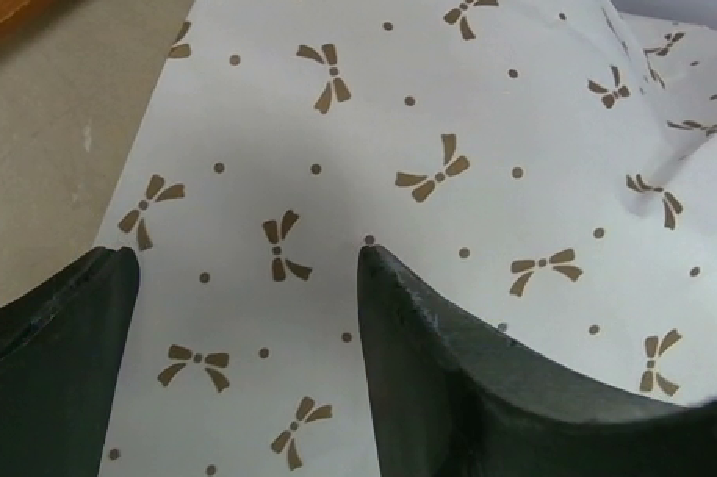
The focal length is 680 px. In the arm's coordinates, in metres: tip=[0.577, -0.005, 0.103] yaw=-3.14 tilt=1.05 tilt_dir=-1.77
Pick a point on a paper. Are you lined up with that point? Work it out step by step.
Paper: at (619, 171)
Where the gripper would land if lowered straight down: (219, 260)
Gap right in the image ≈ 0.114 m
Gap up in the image ≈ 0.027 m
Image right, in the arm's axes = (cos(yaw), sin(yaw)) = (cos(-3.14), sin(-3.14)) = (-1.000, -0.002)
Image up, in the arm's axes = (-sin(yaw), cos(yaw)) = (0.002, -1.000)
Move = gap right * image right + gap up * image up = 0.114 * (-1.000, -0.002) + 0.027 * (0.002, -1.000) = (-0.114, -0.027) m
Goal = tip + move = (0.577, -0.005) + (-0.114, -0.027) = (0.463, -0.032) m
Distance to move = sqrt((-0.114)^2 + (-0.027)^2) = 0.117 m
Lined up (within 0.02 m)? 0.117 >= 0.02, so no
